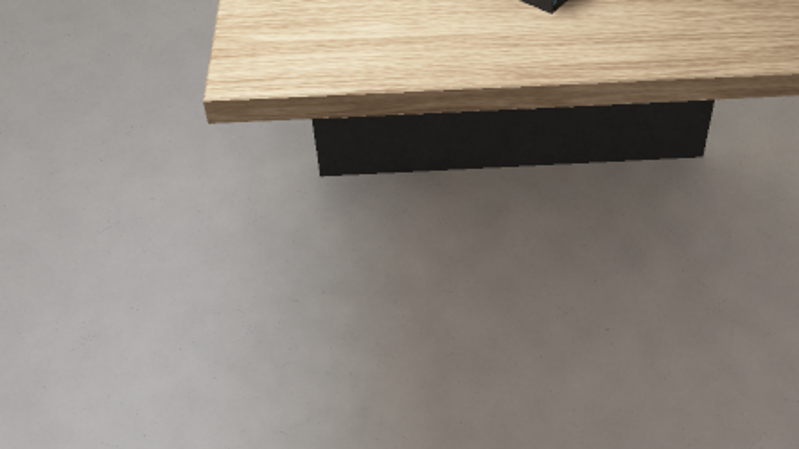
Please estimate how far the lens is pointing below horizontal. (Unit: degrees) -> About 46 deg.
